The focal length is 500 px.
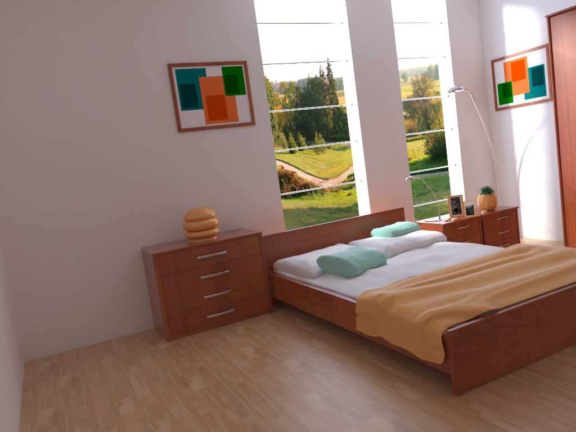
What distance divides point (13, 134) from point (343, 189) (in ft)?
14.3

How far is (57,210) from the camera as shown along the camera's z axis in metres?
3.46

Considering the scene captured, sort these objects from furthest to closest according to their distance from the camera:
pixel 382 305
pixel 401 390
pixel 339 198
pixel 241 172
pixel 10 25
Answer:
pixel 339 198
pixel 241 172
pixel 10 25
pixel 382 305
pixel 401 390

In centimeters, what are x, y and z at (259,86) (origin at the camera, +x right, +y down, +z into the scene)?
(-24, -106, 410)

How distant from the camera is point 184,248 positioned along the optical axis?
3452 millimetres

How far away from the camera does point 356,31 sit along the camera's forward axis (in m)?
4.50

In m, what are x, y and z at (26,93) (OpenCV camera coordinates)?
(-1.76, -0.82, 3.35)

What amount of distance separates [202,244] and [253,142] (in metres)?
1.05

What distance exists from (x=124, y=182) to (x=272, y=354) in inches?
66.7

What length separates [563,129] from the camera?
4.09 metres

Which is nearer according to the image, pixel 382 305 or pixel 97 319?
pixel 382 305

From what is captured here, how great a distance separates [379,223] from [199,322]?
5.90ft

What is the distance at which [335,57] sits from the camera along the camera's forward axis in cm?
666

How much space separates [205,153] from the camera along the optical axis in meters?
3.92

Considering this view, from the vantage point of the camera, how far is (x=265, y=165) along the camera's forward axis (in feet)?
13.6

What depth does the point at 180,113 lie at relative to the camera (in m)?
3.82

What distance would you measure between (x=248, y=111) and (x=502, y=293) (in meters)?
2.45

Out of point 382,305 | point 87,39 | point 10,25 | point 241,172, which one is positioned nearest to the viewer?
point 382,305

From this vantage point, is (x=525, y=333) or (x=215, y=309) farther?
(x=215, y=309)

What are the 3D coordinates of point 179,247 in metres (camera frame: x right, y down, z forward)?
(-0.76, 0.22, 3.47)

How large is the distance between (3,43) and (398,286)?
9.73 ft

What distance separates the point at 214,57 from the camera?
3.92 meters
